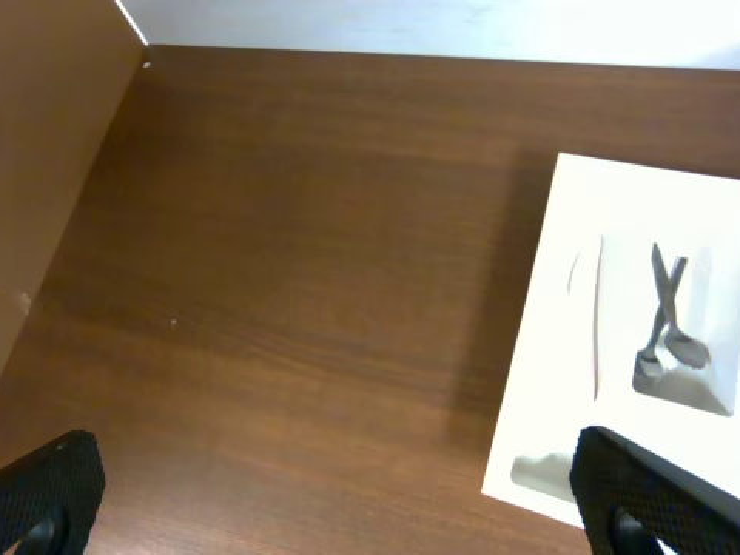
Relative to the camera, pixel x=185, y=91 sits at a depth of 69 cm.
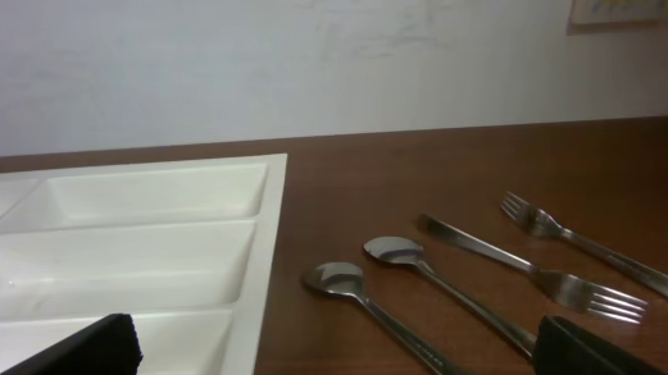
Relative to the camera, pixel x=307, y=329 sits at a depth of 31 cm.
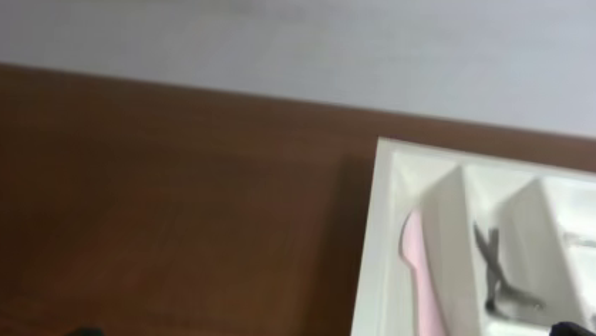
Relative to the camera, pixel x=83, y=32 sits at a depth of 67 cm.
